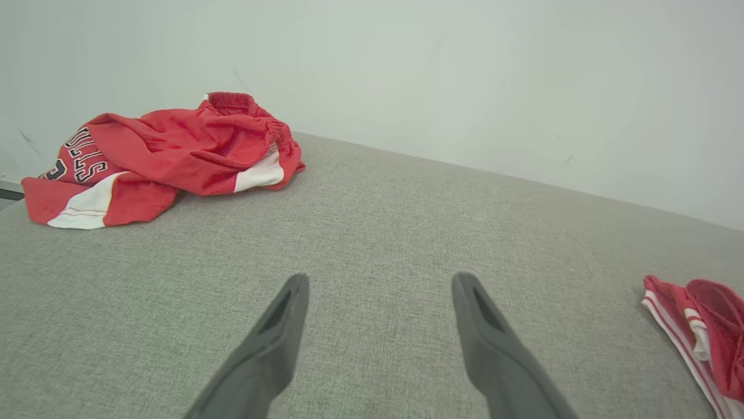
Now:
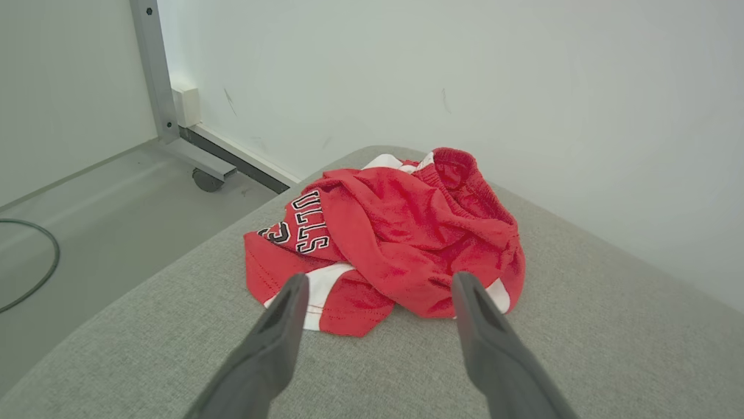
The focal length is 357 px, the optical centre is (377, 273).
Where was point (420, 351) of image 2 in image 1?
[206, 219]
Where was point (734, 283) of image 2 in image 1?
[507, 170]
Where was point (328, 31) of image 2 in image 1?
[109, 47]
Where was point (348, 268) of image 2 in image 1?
[123, 172]
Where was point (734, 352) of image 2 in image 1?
[486, 185]
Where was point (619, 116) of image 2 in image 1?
[374, 61]
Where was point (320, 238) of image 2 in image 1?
[97, 164]
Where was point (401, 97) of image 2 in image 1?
[197, 91]
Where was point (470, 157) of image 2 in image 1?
[244, 97]
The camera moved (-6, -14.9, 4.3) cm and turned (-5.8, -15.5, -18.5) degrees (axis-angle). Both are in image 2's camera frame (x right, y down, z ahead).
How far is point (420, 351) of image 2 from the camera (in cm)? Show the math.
Same point in image 1: (206, 219)
Lens distortion: small
Without the rotation = (206, 219) rotated by (5.8, 15.5, 18.5) degrees = (339, 153)
Parallax in y = 153 − 351 = -198 px
Pixels from centre = 153 − 273 = -120 px
Depth = (focal length × move down − pixels from centre × move ahead) ÷ parallax = (357 × (-14.9) − (-120) × 4.3) ÷ (-198) = (-5319.3 − (-516)) ÷ (-198) = -4803.3 ÷ (-198) = 24.3 cm
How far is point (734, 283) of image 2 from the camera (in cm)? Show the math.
Same point in image 1: (507, 170)
Lens distortion: too large to triangulate
Depth by eye ≈ 48.6 cm
